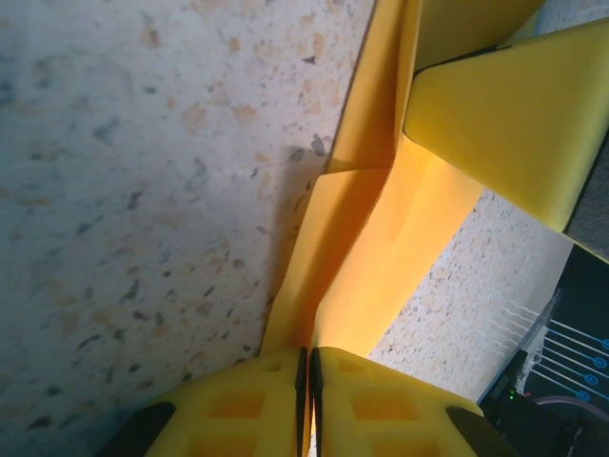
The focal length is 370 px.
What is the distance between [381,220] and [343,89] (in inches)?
1.52

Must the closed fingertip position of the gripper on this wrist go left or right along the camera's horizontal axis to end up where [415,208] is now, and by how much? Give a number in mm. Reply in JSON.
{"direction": "right", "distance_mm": 32}

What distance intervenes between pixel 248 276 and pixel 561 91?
0.06 metres

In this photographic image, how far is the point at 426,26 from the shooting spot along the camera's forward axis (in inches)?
3.29

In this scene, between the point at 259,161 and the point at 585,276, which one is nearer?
the point at 259,161

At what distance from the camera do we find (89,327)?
53 mm

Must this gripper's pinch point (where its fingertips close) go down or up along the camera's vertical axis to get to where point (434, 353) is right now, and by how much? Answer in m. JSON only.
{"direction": "down", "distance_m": 0.030}

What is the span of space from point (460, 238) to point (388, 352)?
57mm

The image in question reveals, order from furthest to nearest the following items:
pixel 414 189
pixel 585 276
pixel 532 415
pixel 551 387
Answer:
pixel 551 387 > pixel 585 276 > pixel 532 415 > pixel 414 189

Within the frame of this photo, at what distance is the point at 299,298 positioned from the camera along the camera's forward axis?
0.09m

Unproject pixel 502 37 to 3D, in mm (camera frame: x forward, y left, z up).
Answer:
(115, -62, 60)

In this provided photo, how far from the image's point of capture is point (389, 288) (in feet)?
0.39

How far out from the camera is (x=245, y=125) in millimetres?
60

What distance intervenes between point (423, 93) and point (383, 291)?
61mm

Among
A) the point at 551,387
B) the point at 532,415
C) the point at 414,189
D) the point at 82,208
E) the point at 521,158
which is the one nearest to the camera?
the point at 82,208

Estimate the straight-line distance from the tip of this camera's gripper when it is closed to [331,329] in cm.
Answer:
1.1

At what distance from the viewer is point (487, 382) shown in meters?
0.37

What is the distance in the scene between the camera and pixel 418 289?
5.55 inches

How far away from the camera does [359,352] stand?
118 millimetres

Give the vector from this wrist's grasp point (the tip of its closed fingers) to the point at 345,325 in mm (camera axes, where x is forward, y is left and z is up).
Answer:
(12, -10, 7)

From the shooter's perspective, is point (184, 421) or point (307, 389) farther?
point (307, 389)

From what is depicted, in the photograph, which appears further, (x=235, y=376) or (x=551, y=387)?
(x=551, y=387)

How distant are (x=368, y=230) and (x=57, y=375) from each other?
0.235 feet

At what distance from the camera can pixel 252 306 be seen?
0.08 metres

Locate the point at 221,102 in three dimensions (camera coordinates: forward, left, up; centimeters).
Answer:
(5.6, 1.3, 1.9)

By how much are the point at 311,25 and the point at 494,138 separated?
4.0 cm

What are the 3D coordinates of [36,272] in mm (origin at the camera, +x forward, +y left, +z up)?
(45, 33, -6)
